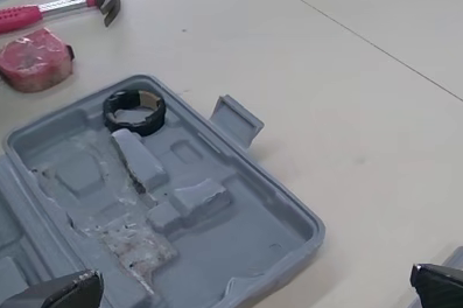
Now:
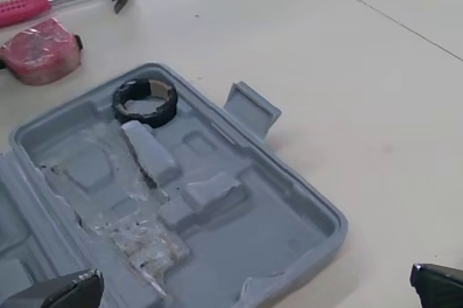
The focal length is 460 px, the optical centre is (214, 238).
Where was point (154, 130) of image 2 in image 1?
[143, 138]
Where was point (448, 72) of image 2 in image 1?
[419, 92]
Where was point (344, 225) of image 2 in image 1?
[322, 230]
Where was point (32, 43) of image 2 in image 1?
[25, 52]
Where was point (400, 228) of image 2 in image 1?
[373, 234]
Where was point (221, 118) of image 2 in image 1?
[207, 128]
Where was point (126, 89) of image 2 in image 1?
[116, 99]
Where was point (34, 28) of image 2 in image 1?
[27, 37]
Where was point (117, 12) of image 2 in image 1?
[107, 25]
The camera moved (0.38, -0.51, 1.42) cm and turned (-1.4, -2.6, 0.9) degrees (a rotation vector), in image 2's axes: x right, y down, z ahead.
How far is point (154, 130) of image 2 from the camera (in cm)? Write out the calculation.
Match in image 1: (143, 138)
Lens distortion: small
Corrected for the turn = (143, 138) rotated by (1.4, 2.6, -0.9) degrees = (162, 128)
Shift in x = 162 - 154 = 8 px, too small to triangulate
Depth by eye ≈ 30.3 cm
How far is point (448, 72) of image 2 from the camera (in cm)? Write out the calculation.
Match in image 1: (419, 92)
Lens distortion: small
Corrected for the turn = (419, 92) rotated by (1.4, 2.6, -0.9) degrees = (444, 73)
Shift in x = 444 - 448 = -4 px, too small to triangulate
Depth by eye ≈ 32.5 cm
